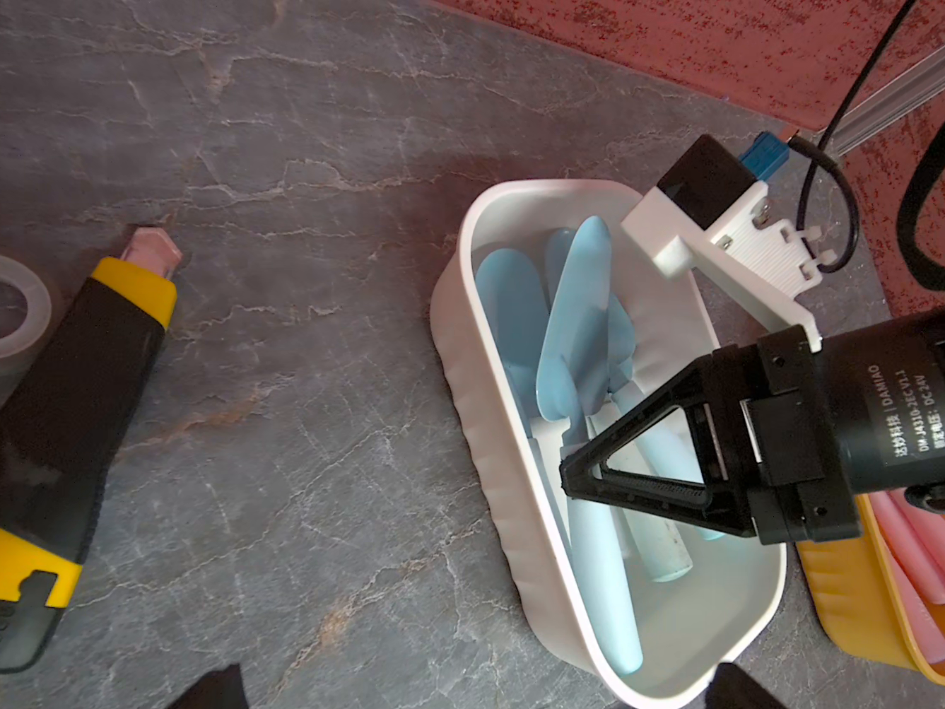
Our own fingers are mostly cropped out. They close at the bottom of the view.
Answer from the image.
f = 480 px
What's the approach-axis offset to the yellow box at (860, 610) from the fingertips?
roughly 0.190 m
How much lateral travel brings the tool tip in line with the yellow box?
right by 0.286 m
